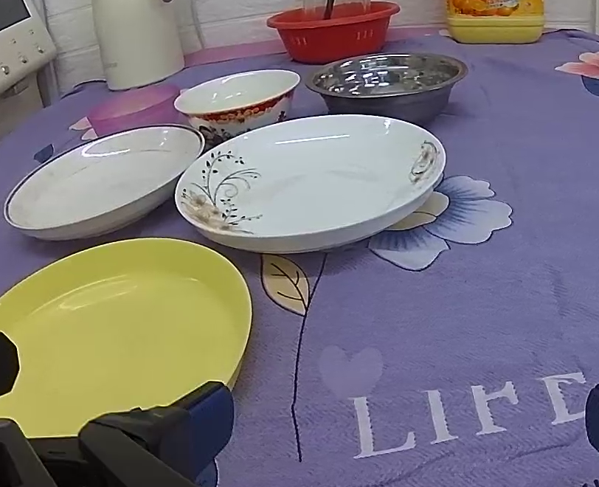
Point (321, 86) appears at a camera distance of 0.50 m.
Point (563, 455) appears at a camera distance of 0.17 m.
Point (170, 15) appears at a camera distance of 0.78 m.
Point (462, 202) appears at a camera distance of 0.35 m.
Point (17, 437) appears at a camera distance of 0.08 m.
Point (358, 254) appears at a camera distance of 0.31 m.
